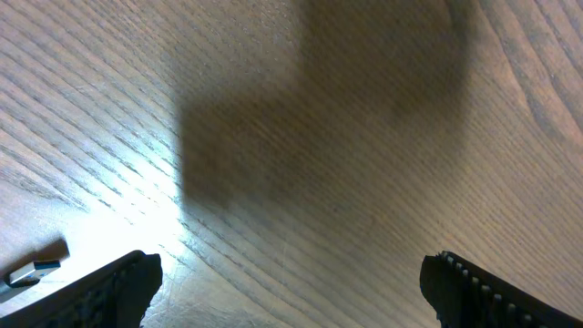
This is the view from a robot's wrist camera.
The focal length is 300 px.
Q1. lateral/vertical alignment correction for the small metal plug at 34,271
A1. 4.7 inches to the left, 1.2 inches down

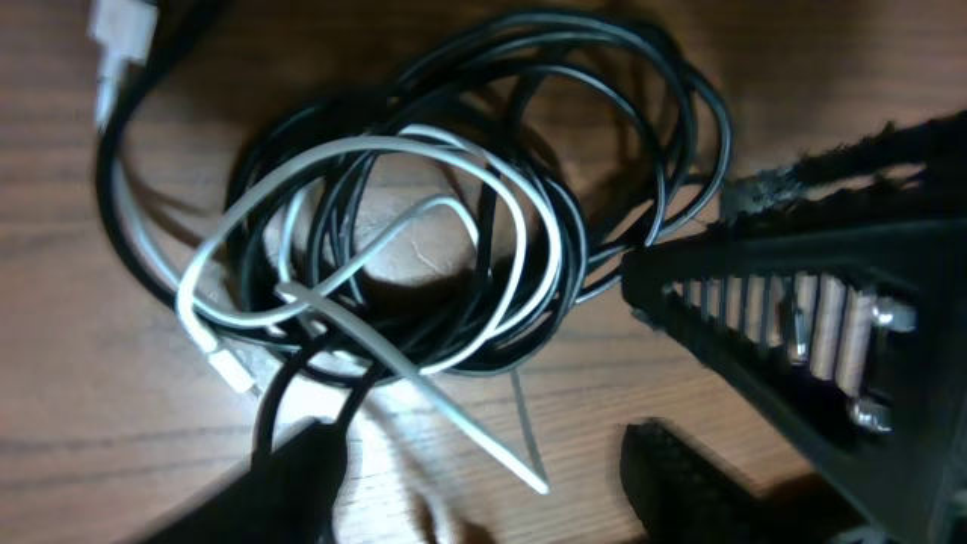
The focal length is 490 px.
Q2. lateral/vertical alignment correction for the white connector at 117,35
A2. 3.5 inches to the left, 2.8 inches up

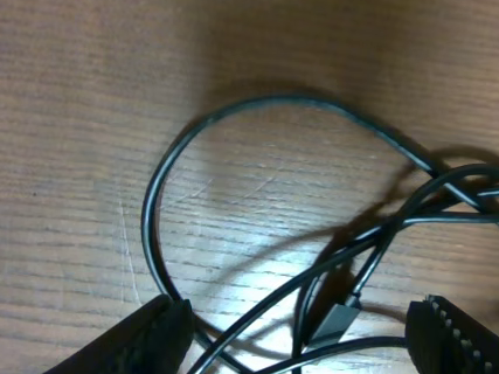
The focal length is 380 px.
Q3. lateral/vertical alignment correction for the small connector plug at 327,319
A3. 0.5 inches to the right, 2.0 inches down

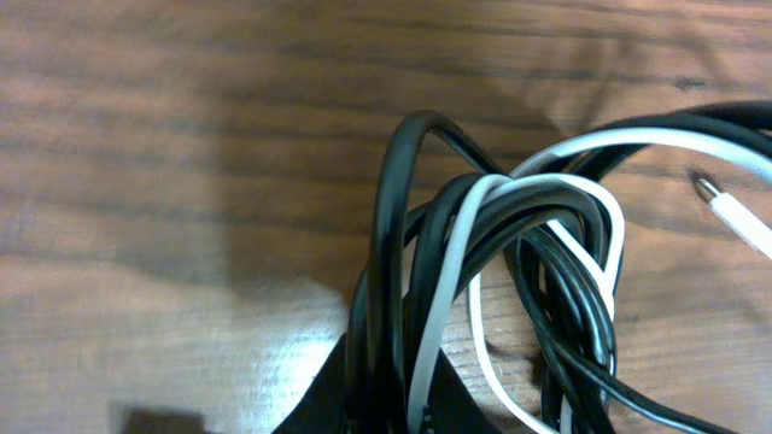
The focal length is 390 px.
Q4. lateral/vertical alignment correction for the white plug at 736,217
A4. 4.6 inches to the right, 0.6 inches up

